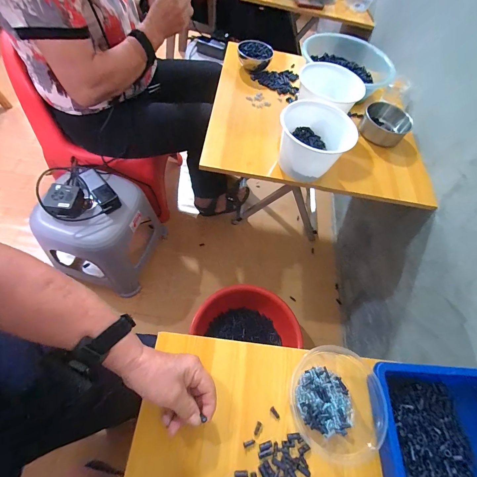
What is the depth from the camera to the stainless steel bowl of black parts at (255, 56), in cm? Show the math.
Edge pixels: (237, 54), (273, 54)
Actual size across the line of sight: about 11.4 cm
Size in the image = 273 - 237 = 36 px
Focal length: about 270 px
Depth = focal length * actual size / size in the image = 270 * 11.4 / 36 = 85.5 cm
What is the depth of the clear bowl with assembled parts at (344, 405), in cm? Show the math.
Edge pixels: (338, 346), (338, 464)
Actual size across the line of sight: about 17.0 cm
Size in the image = 464 - 346 = 118 px
Depth = focal length * actual size / size in the image = 270 * 17.0 / 118 = 38.9 cm
